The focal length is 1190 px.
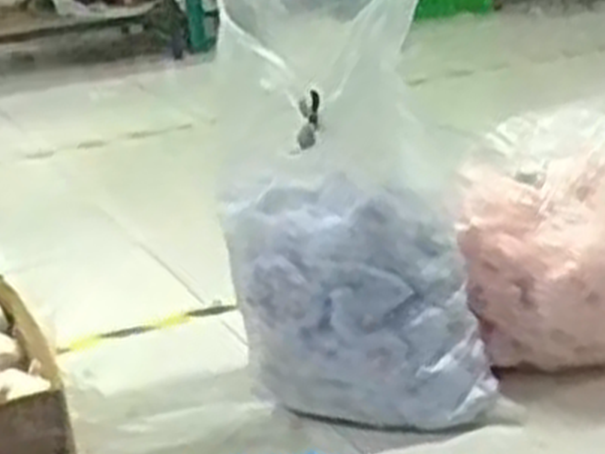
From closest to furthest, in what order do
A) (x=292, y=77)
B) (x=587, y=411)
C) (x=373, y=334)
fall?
(x=292, y=77) < (x=373, y=334) < (x=587, y=411)

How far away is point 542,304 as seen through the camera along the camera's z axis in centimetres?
194.7

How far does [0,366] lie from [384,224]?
2.006 ft

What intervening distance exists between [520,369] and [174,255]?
88.7 centimetres

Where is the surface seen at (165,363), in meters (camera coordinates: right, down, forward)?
(-0.253, 0.253, 2.229)

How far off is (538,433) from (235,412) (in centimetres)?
50.4

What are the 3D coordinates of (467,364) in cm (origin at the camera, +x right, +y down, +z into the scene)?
(26.8, 22.4, 192.3)

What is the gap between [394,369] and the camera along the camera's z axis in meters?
1.886

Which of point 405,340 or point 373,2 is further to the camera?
point 405,340

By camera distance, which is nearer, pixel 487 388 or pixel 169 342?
pixel 487 388

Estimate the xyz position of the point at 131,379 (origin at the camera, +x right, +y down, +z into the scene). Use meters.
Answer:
(-0.312, 0.279, 2.196)

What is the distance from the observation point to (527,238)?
192.3 centimetres

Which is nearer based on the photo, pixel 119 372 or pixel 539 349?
pixel 539 349

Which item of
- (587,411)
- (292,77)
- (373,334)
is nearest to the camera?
(292,77)

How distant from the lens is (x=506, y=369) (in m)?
2.022

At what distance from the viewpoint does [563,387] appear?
6.669 feet

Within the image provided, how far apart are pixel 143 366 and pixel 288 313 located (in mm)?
467

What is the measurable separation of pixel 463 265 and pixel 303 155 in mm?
368

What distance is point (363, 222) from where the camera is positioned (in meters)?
1.736

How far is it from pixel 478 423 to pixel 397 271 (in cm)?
34.5

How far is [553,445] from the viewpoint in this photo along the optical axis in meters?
1.945

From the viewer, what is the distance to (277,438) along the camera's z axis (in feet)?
6.300

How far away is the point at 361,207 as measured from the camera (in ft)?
5.907
